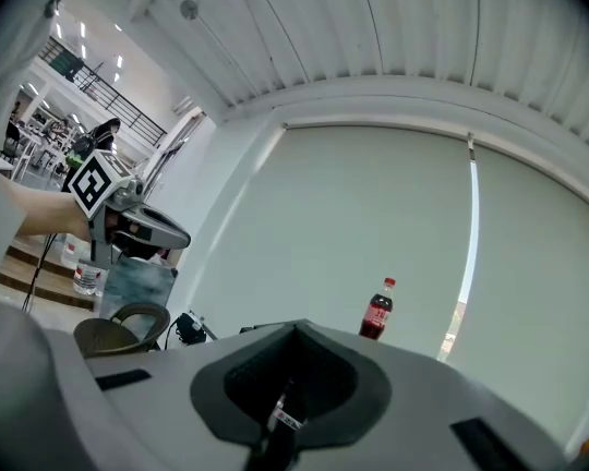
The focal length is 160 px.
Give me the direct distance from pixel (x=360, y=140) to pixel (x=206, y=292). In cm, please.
I get 180.4 centimetres.
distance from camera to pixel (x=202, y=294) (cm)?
About 127.3 centimetres from the camera.
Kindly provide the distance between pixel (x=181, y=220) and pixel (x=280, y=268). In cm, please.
Close to 118.7 centimetres.
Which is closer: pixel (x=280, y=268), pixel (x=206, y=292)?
Pixel (x=280, y=268) is nearer the lens.
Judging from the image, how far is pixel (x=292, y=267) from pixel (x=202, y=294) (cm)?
It comes to 88.8 centimetres.
